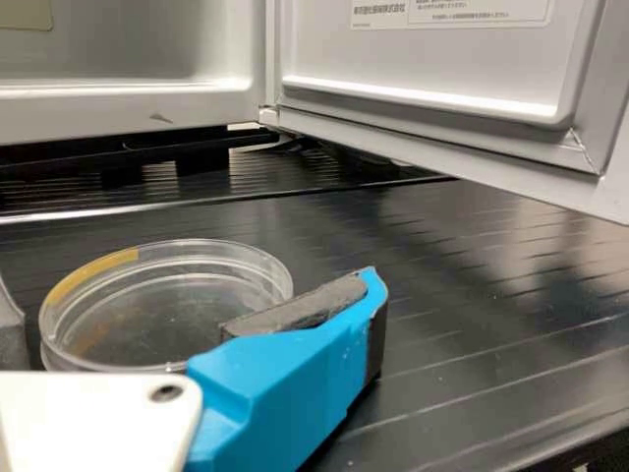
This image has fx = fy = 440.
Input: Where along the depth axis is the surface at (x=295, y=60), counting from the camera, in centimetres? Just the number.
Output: 42.5
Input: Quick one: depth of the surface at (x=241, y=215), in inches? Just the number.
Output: 12.8
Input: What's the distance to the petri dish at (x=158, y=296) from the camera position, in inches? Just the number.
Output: 8.2
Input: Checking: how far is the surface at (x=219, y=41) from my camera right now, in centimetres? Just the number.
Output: 48.4
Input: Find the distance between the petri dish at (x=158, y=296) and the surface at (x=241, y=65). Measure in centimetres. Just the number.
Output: 32.9
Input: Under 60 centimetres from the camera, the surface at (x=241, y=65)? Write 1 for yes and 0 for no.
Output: 1
